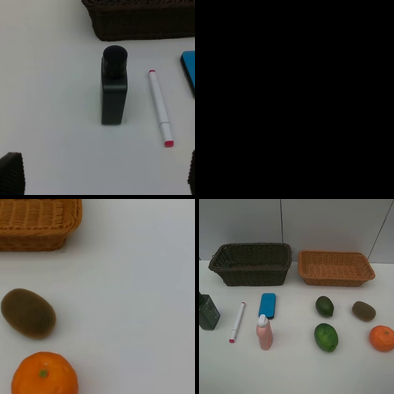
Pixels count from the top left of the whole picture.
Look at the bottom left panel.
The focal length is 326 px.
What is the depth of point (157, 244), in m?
0.559
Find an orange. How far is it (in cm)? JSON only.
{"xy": [45, 382], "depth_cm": 33.7}
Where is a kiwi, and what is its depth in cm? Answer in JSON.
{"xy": [28, 312], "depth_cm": 41.5}
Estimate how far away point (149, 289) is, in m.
0.490
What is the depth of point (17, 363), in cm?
40.8
